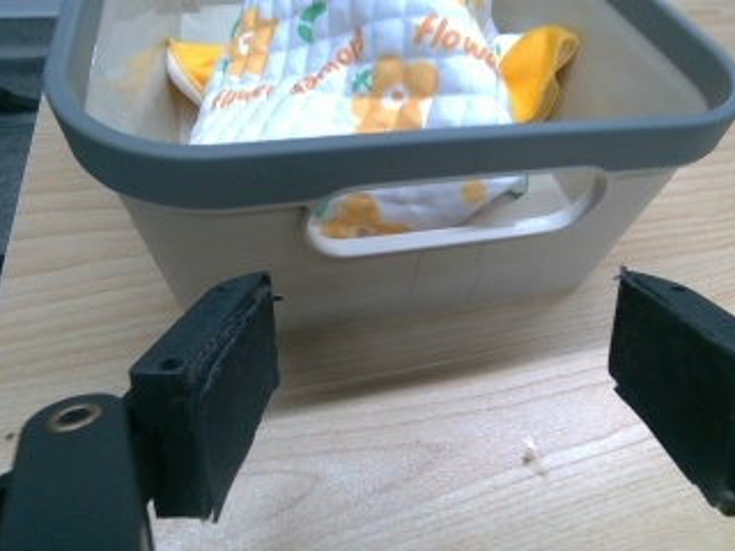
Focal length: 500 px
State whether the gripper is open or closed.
The gripper is open.
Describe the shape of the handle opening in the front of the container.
It is an elongated slot with rounded ends.
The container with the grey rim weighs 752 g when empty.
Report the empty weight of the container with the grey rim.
The container weighs 752 g when empty.
Point <134, 253> closer than 90mm to the lens?
no
Which sits in front relative to the camera, the cloth at pixel <366, 70> or point <579, 104>? Reply in plain English.
The cloth at pixel <366, 70> is closest.
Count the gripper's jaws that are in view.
Two jaws.
Give the depth of point <538, 474> relative to the camera. (Unit: mm) Reply in plain English.
The depth is 158mm.
Guess how far the bin at pixel <400, 143> is from the lens. (Unit: mm) Reply in plain English.
Close to 112mm.
